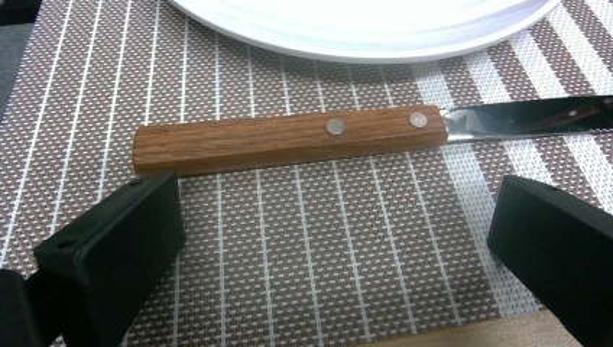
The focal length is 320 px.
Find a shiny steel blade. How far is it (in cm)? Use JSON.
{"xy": [519, 119], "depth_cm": 11.0}
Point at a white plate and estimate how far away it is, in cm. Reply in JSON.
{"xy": [378, 32], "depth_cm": 12.0}
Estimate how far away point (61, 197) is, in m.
0.10
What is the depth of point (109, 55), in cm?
12.5
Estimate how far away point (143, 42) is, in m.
0.13
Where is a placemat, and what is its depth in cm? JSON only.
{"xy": [334, 256], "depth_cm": 9.3}
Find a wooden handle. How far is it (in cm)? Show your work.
Pixel: (207, 148)
Opposite edges: (134, 153), (444, 130)
Apparent span = sqrt((444 - 134)^2 + (153 - 130)^2) = 311 px
Real span ≈ 9.6 cm
Distance from the camera = focal length * real span / apparent span = 320 * 9.6 / 311 = 9.9 cm
